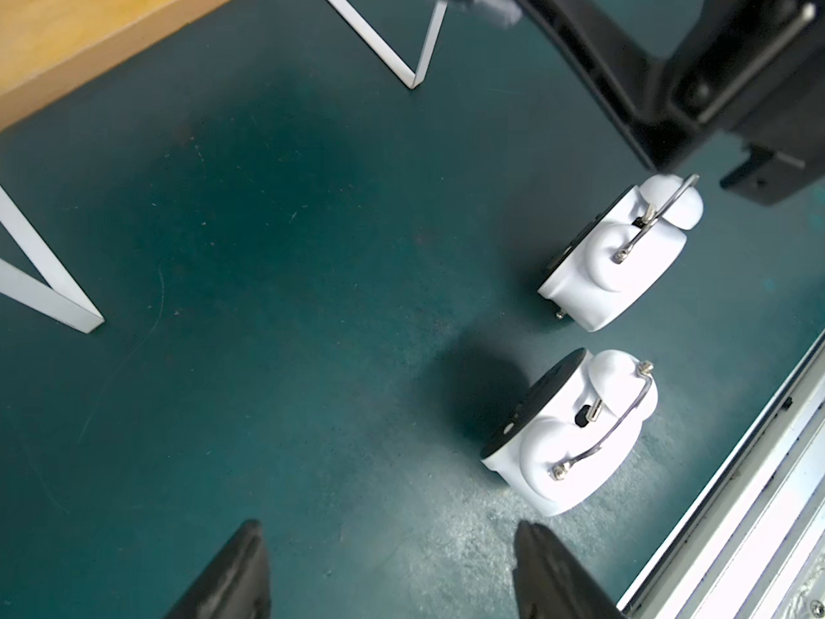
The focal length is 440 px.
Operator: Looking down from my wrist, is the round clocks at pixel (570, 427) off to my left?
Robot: Nope.
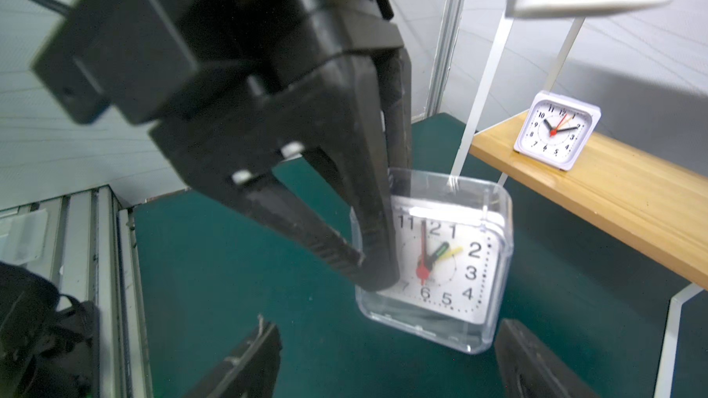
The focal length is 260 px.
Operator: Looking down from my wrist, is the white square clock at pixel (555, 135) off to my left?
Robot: Nope.
